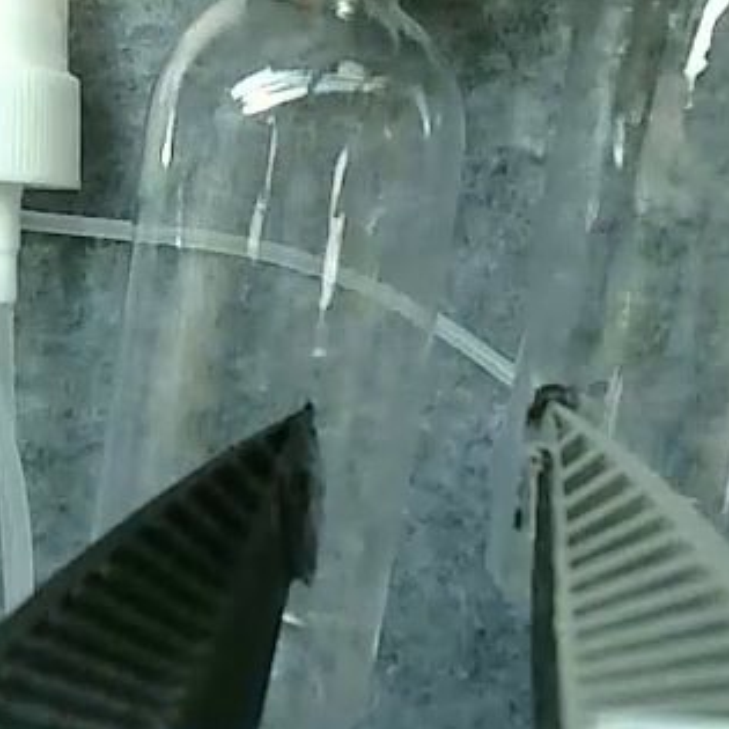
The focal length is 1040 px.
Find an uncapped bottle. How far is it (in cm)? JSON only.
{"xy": [288, 200], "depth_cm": 16.0}
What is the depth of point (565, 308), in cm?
16.0
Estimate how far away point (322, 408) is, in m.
0.165
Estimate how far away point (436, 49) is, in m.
0.158
